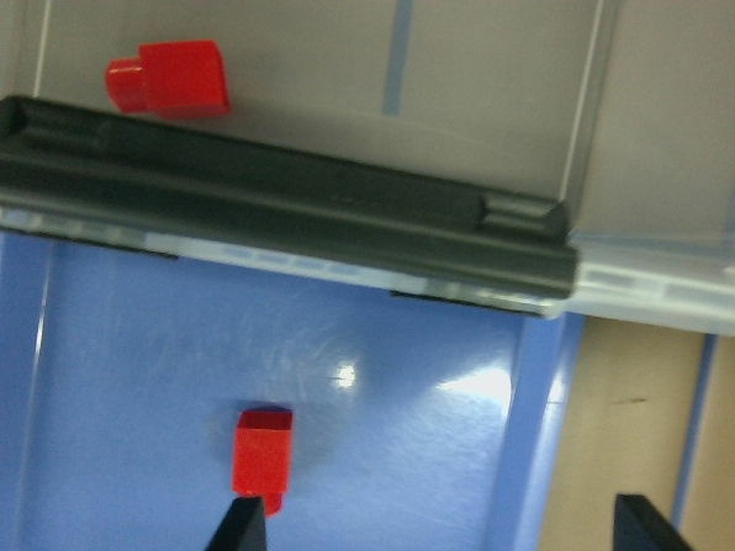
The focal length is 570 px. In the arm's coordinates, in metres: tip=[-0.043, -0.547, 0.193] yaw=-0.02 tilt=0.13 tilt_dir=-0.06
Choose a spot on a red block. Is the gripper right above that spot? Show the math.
Red block: at (262, 455)
Spot straight below the gripper: (376, 356)
Offset right in the image ≈ -0.068 m
Offset up in the image ≈ -0.048 m
Image right, in the arm's axes = (cos(yaw), sin(yaw)) = (cos(-0.02), sin(-0.02)) = (1.000, -0.020)
Image up, in the arm's axes = (-sin(yaw), cos(yaw)) = (0.020, 1.000)
Move = offset right × image right + offset up × image up = -0.068 × (1.000, -0.020) + (-0.048) × (0.020, 1.000) = (-0.069, -0.047) m
Goal = tip + move = (-0.043, -0.547) + (-0.069, -0.047) = (-0.112, -0.594) m
Distance to move = √((-0.069)² + (-0.047)²) = 0.083 m
Lined up (within 0.02 m)? 0.083 ≥ 0.02, so no
